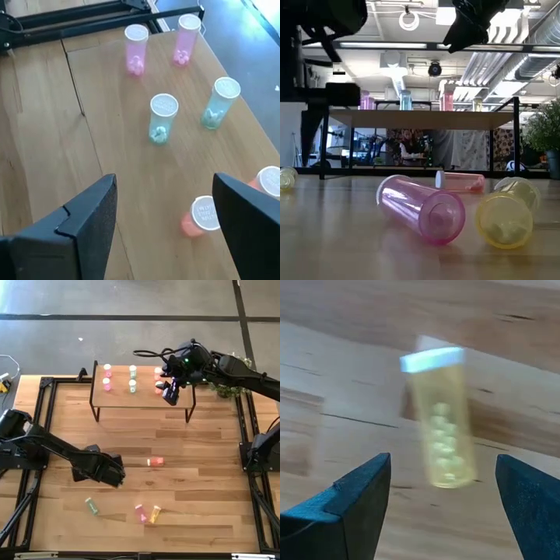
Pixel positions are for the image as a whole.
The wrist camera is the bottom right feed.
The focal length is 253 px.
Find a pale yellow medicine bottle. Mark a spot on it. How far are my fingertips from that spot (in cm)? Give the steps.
Where the fingertips would meet: at (448, 466), depth ≈ 11.0 cm
Pale yellow medicine bottle: at (442, 420), depth ≈ 12.8 cm
Forward = object depth - fingertip depth = 12.8 - 11.0 = 1.8 cm
Right of the fingertips ≈ -0.2 cm
Down from the fingertips ≈ -2.0 cm
Straight-line distance = √(forward² + right² + down²) = √(1.8² + (-0.2)² + (-2.0)²) = 2.7 cm
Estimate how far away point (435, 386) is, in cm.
12.6
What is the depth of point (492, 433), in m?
0.13
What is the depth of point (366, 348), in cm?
12.8
